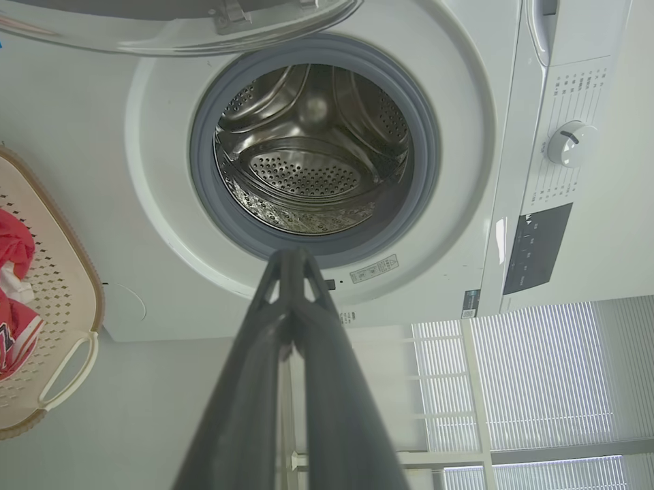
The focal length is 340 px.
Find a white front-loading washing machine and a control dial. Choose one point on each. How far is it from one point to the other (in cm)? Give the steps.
White front-loading washing machine: pixel (343, 143), depth ~ 82.4 cm
Control dial: pixel (576, 137), depth ~ 40.7 cm
Gap across the image ~ 26.5 cm
Depth gap = 82.4 - 40.7 = 41.7 cm
Distance = sqrt(gap across the image**2 + depth gap**2) = sqrt(26.5**2 + 41.7**2) = 49.4 cm
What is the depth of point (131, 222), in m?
0.510
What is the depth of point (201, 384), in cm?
105.5
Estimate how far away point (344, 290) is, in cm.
58.1
